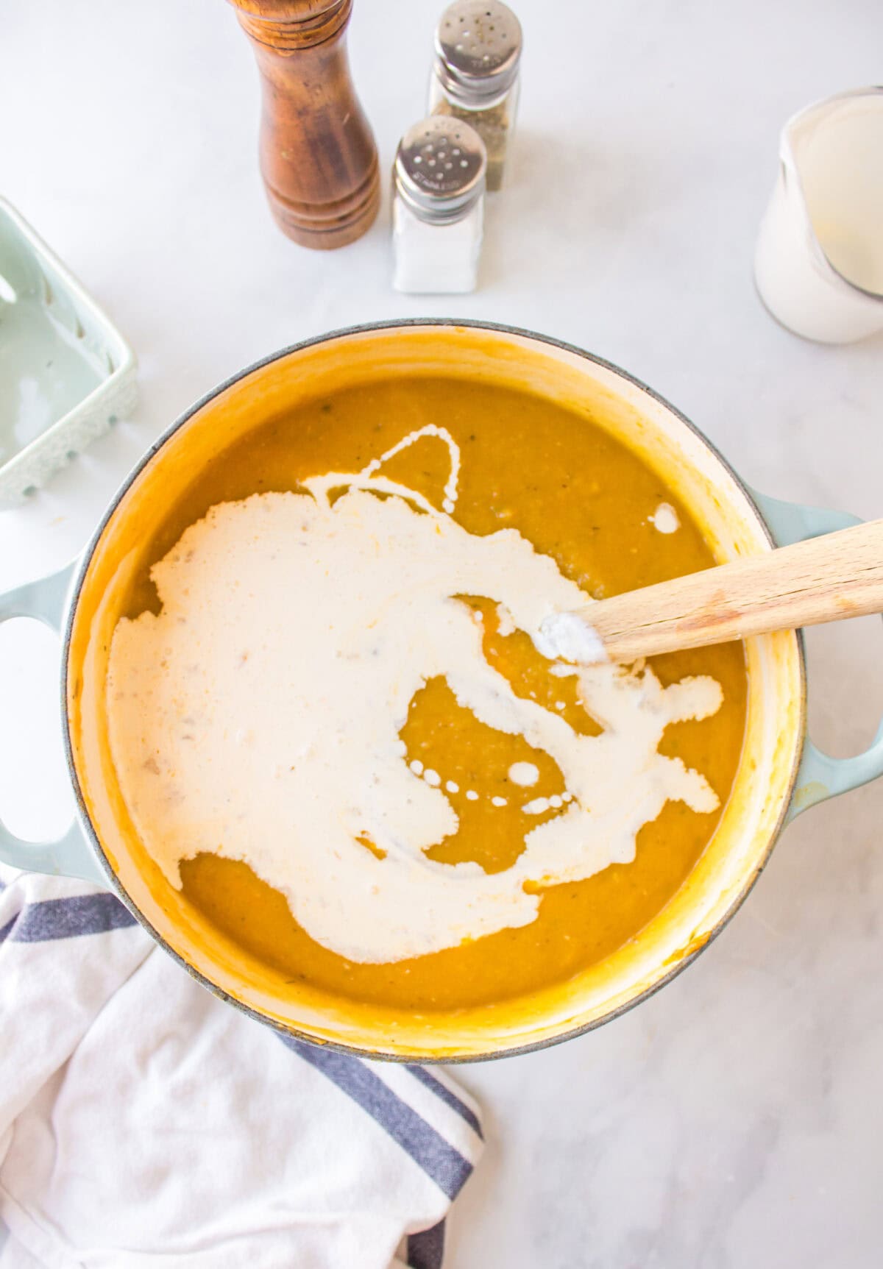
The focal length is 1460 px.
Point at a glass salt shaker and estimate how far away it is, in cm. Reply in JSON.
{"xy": [438, 207], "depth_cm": 55.9}
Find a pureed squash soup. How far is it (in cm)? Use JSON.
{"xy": [418, 697], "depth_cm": 58.0}
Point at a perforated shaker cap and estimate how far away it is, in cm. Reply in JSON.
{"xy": [441, 168], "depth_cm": 55.1}
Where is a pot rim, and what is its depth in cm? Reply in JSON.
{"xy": [96, 840], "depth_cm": 54.2}
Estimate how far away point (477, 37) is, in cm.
55.3
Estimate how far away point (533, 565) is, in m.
0.579
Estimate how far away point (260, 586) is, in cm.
57.8
